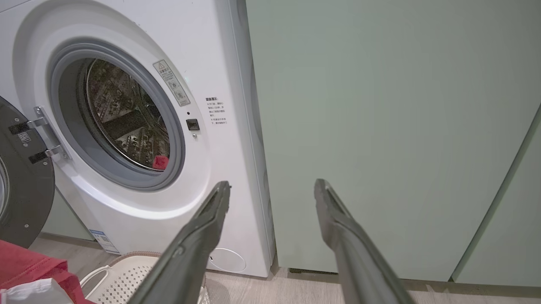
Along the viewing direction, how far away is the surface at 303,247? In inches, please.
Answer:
I'd estimate 19 inches.
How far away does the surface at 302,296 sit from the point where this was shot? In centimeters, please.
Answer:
I'd estimate 55 centimeters.
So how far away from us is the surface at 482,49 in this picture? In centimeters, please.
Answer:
I'd estimate 26 centimeters.
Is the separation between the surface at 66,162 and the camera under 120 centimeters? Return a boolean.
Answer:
True
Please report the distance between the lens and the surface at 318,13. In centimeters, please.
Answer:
Looks like 27 centimeters.
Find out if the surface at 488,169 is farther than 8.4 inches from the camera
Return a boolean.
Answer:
True
